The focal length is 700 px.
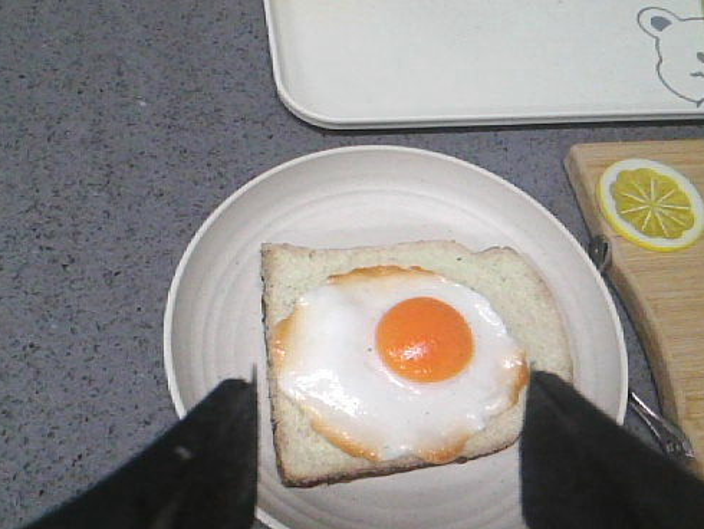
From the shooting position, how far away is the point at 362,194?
0.359m

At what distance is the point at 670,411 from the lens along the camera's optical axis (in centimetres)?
31.4

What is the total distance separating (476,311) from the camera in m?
0.312

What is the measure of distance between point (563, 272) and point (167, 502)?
28.4 cm

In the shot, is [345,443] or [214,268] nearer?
[345,443]

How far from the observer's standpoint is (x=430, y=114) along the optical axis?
407 mm

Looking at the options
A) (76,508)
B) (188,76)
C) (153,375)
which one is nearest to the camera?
(76,508)

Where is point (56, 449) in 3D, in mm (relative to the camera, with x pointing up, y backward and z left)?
(-72, -286, 115)

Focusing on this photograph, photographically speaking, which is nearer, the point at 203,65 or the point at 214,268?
the point at 214,268

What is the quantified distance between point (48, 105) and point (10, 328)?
13.1 cm

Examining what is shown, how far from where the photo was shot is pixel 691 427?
305mm

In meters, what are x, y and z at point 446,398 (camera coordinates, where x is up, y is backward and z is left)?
(-0.055, -0.290, -0.039)

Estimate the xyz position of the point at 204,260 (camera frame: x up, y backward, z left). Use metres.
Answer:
(0.002, -0.316, 0.065)

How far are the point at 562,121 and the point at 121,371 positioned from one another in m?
0.277

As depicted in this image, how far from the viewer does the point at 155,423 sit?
0.296 m

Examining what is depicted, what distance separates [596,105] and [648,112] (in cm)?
3.0

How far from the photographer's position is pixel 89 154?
0.365m

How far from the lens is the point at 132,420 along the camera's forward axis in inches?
11.63

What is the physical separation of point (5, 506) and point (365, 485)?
135mm

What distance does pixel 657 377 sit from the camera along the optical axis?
32.6cm

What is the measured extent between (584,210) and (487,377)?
0.427 feet

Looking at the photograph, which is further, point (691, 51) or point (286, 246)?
point (691, 51)

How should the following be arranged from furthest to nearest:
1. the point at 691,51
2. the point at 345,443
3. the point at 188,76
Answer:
1. the point at 691,51
2. the point at 188,76
3. the point at 345,443
